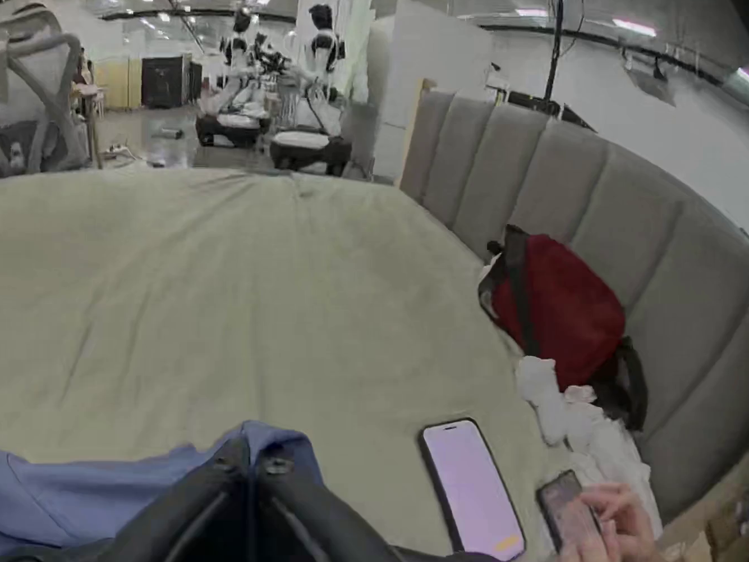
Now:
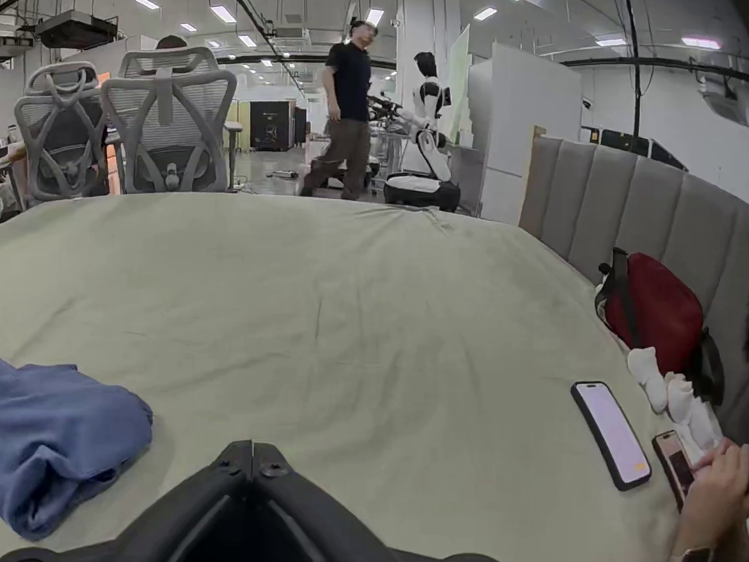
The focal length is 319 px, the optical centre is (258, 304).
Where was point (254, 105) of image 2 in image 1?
[146, 62]
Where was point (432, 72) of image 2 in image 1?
[327, 24]
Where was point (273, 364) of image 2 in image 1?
[18, 422]
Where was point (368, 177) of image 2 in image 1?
[257, 134]
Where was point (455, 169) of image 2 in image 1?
[348, 124]
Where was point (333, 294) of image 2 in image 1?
[113, 311]
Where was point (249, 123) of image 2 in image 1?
[140, 80]
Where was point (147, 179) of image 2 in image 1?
out of view
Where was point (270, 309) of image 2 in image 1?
[36, 342]
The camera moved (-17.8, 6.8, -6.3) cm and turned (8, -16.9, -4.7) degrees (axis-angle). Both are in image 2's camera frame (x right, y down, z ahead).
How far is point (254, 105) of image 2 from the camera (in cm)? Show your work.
Match in image 1: (146, 62)
Lens distortion: too large to triangulate
Depth by eye ≈ 607.6 cm
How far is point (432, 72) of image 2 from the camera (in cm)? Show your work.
Match in image 1: (327, 24)
Lens distortion: too large to triangulate
Depth by eye ≈ 201.4 cm
